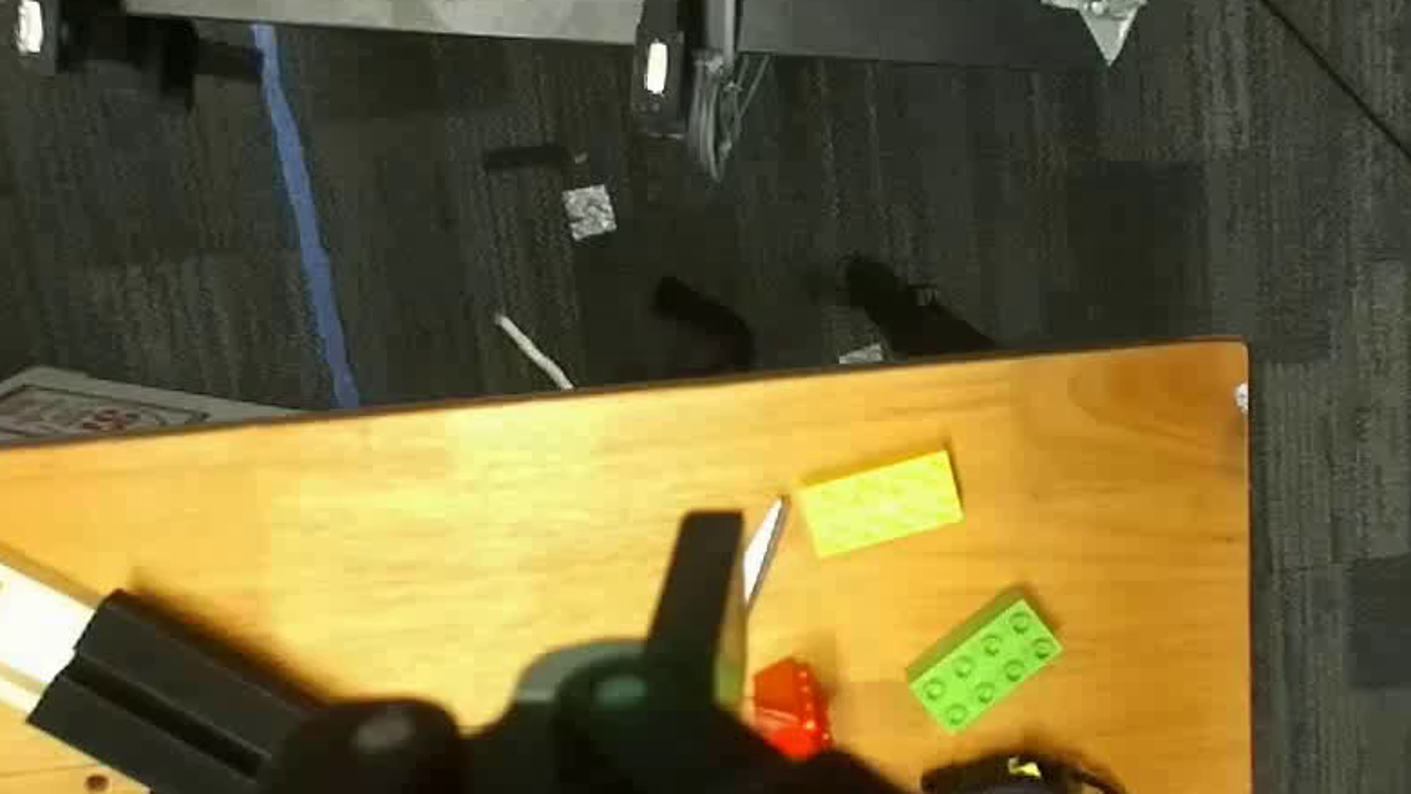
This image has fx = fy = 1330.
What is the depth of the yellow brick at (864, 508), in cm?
57.1
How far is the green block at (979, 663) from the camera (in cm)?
58.7
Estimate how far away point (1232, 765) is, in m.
0.623
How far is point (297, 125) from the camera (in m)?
1.371
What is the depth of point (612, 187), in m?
1.416
